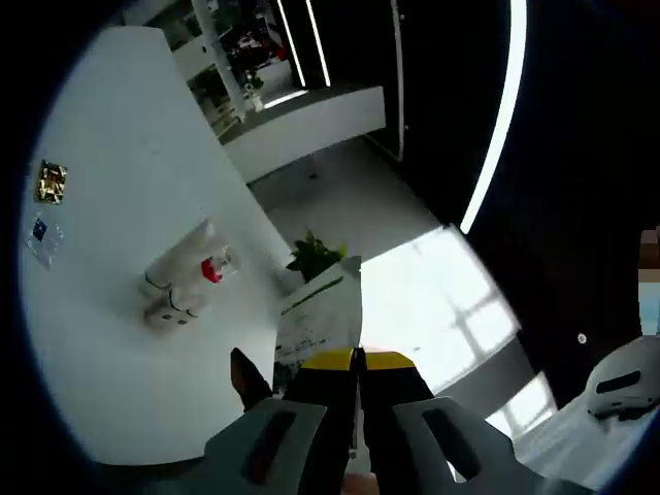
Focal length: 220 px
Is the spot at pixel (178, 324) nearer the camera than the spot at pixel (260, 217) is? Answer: yes
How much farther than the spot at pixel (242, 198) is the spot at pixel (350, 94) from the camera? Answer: 121.0 cm
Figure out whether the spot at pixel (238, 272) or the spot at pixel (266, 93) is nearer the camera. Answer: the spot at pixel (238, 272)
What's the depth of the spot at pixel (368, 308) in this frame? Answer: 231.7 cm
